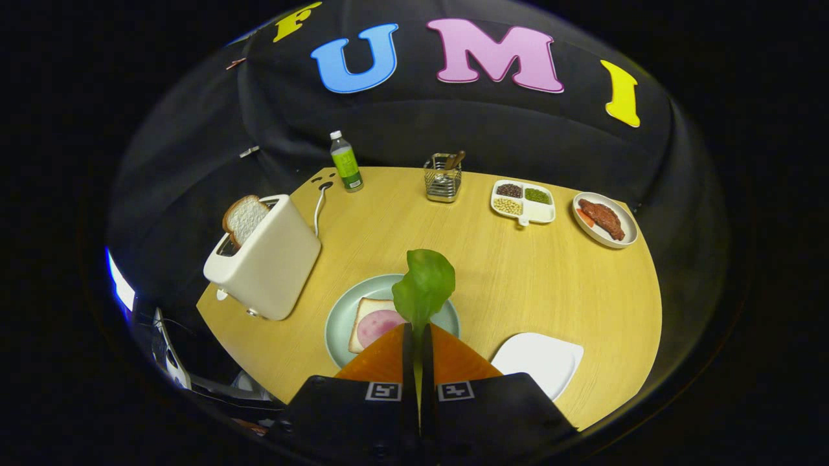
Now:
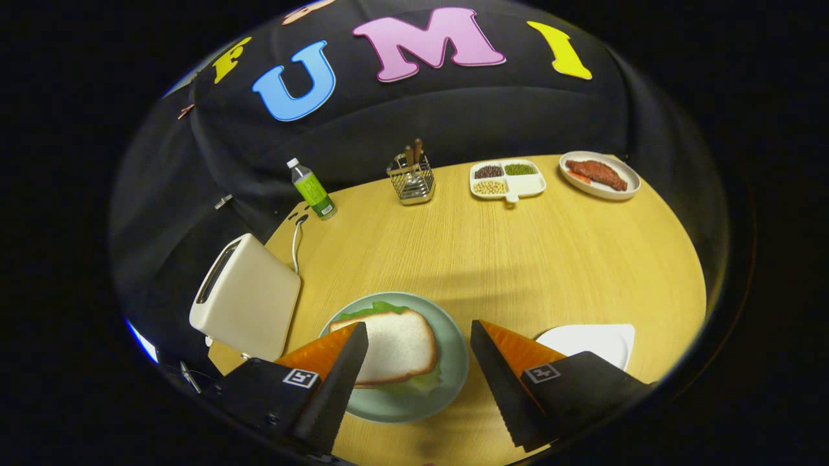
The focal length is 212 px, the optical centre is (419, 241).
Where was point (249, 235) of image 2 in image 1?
[286, 196]
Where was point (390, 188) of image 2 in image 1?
[420, 180]
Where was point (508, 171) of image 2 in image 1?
[526, 194]
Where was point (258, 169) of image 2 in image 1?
[294, 129]
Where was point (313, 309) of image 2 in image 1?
[329, 274]
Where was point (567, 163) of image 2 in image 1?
[580, 201]
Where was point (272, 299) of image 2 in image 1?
[294, 261]
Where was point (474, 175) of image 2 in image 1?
[497, 189]
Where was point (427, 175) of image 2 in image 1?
[455, 178]
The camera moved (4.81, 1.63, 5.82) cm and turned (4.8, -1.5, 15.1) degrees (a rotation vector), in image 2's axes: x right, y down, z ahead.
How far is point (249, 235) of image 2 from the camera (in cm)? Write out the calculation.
Match in image 1: (286, 196)
Lens distortion: too large to triangulate
Depth by eye ≈ 27.5 cm
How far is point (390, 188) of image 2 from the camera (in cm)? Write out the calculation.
Match in image 1: (420, 180)
Lens distortion: too large to triangulate
Depth by eye ≈ 58.4 cm
